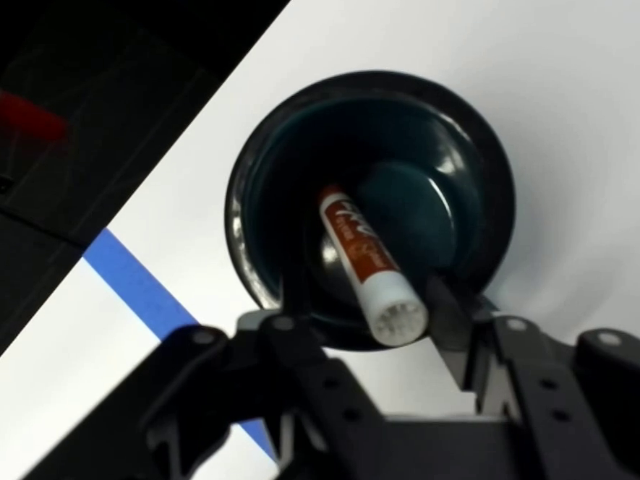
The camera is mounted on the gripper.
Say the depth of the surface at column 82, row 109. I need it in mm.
1278 mm
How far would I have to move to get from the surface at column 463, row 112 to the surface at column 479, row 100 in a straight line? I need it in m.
0.102 m
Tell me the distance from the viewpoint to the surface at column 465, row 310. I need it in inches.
5.6 in
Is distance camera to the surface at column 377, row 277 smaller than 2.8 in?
no
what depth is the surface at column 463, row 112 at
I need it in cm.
19.1 cm
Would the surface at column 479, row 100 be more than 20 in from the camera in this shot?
no
